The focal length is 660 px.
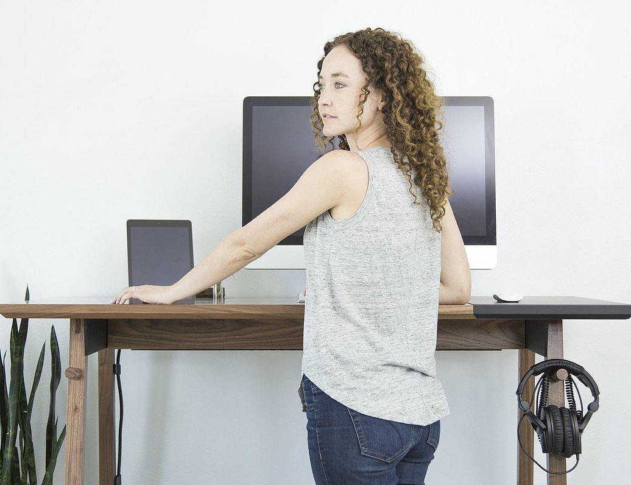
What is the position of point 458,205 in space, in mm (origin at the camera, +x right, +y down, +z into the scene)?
(418, -108, 1925)

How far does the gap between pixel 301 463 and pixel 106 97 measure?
1.43 metres

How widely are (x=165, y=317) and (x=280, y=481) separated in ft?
3.52

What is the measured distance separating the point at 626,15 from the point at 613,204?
0.66 m

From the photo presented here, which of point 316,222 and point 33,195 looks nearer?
point 316,222

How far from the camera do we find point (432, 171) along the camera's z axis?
111 cm

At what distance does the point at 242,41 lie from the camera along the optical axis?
227 centimetres

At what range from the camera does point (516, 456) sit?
229cm

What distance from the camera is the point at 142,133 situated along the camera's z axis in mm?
2280

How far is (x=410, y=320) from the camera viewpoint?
109 cm

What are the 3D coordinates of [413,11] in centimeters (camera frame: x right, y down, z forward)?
(34, -80, 228)

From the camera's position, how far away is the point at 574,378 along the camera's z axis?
2277 millimetres

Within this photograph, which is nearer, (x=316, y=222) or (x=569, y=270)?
(x=316, y=222)

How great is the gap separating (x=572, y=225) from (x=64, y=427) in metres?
1.77

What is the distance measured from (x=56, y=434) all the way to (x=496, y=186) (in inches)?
66.7

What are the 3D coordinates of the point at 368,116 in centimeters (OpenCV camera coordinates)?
(9, -22, 117)

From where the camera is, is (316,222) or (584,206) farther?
(584,206)

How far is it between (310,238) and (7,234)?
1564 mm

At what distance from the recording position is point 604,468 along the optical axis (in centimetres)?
228

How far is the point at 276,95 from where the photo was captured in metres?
2.14

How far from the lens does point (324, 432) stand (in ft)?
3.43
